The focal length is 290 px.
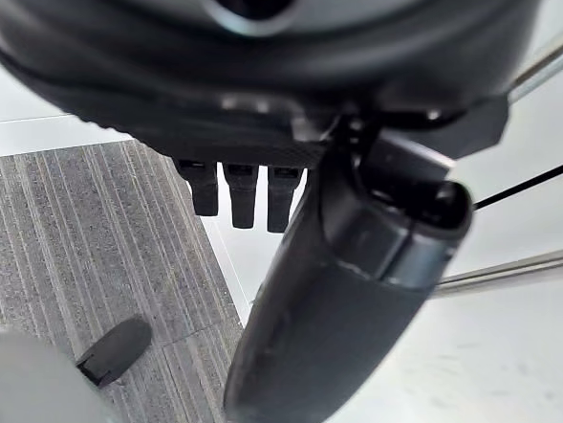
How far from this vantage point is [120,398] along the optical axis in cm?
50.9

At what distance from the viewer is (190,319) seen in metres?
0.594

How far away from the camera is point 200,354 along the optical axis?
1.898ft

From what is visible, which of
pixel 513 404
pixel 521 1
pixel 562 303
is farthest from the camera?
pixel 513 404

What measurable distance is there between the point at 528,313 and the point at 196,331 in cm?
58.3

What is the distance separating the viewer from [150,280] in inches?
23.29

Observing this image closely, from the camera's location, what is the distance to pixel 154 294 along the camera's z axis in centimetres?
58.6

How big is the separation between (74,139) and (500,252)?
74.4 centimetres

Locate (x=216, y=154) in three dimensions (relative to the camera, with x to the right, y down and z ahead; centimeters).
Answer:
(-2.0, -1.7, 8.9)

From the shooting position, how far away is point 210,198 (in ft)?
0.486

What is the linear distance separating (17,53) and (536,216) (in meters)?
0.177

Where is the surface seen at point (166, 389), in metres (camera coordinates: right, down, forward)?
(-0.217, 0.337, 0.538)

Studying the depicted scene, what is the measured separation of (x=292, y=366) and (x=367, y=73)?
0.189ft

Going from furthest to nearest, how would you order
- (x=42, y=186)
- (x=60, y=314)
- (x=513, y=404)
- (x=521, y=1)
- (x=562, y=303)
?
(x=42, y=186) → (x=60, y=314) → (x=513, y=404) → (x=562, y=303) → (x=521, y=1)

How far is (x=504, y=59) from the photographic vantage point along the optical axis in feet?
0.154

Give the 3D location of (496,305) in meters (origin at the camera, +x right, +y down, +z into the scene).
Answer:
(0.101, 0.044, 0.133)

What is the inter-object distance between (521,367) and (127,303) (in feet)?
1.992

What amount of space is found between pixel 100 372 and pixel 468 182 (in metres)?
0.603

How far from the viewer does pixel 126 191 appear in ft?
2.088

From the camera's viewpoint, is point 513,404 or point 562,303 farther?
point 513,404

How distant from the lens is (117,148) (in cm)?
66.3

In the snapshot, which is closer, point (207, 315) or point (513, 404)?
point (513, 404)

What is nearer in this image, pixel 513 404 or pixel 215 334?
pixel 513 404
